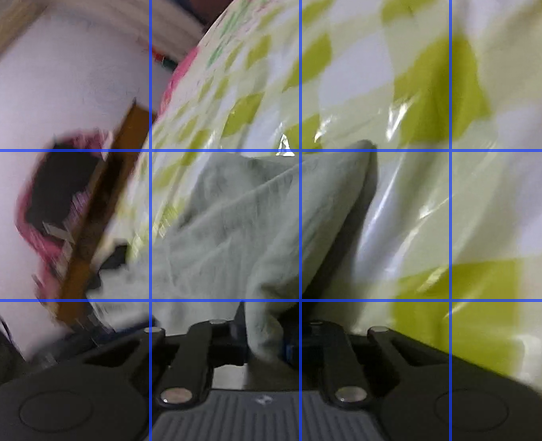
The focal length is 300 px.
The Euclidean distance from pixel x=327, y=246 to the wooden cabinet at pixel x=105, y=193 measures 1.666 m.
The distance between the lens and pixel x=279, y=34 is 0.343 m.
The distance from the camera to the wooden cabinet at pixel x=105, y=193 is 1.481 m.
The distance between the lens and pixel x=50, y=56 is 1.687 m.
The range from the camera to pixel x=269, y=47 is 0.346 m.
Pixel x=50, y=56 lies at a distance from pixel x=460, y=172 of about 2.848 m.
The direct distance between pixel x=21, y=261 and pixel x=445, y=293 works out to 2.146 m.
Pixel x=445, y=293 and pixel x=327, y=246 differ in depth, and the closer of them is pixel x=445, y=293.
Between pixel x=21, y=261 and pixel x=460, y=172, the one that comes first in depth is pixel x=460, y=172.
